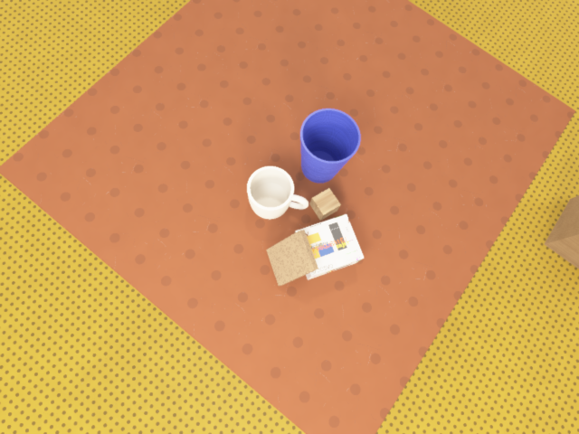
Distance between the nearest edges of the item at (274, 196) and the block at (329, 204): 1.1 cm
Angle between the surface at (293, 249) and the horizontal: 52°
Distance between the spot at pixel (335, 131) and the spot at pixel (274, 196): 14.6 cm
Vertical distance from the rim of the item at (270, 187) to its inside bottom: 5.3 cm
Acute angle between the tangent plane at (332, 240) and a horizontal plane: 0°
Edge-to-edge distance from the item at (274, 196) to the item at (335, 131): 3.3 cm
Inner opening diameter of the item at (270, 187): 6.4 cm
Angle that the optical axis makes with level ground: 73°
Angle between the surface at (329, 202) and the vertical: 90°
